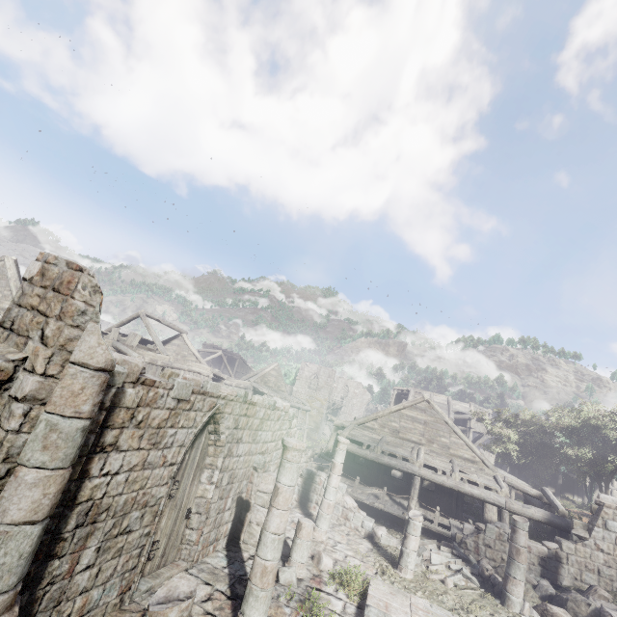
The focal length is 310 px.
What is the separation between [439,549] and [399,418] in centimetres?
758

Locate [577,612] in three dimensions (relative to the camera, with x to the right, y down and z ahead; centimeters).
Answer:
(871, 983, 997)

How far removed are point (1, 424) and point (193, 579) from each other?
10.7ft

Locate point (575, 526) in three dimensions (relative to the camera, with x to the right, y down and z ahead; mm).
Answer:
(11186, 9163, 12945)

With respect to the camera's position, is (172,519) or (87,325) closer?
(87,325)

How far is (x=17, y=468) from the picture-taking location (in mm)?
3947

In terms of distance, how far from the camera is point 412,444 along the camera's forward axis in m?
19.1

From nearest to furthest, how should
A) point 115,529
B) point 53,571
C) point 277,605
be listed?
point 53,571 → point 115,529 → point 277,605

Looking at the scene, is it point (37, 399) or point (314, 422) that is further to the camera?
point (314, 422)

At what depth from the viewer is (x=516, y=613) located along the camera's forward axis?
10219 millimetres

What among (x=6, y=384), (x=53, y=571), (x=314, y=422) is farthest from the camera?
(x=314, y=422)

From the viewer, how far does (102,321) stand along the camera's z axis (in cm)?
7744

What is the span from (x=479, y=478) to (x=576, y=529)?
4.16m

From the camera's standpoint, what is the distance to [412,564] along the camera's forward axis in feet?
38.0

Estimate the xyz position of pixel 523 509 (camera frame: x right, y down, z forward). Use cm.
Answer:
(1031, 966, 1483)

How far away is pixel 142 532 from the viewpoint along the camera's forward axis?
664cm

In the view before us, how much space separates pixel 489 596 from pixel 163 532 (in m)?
11.4

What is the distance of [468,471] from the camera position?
1719 centimetres

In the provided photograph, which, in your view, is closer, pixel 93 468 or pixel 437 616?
pixel 93 468

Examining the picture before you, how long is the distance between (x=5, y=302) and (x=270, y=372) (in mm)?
24661

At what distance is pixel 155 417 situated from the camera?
6.43 metres

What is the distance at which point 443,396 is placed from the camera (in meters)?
39.5

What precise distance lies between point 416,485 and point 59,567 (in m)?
15.9
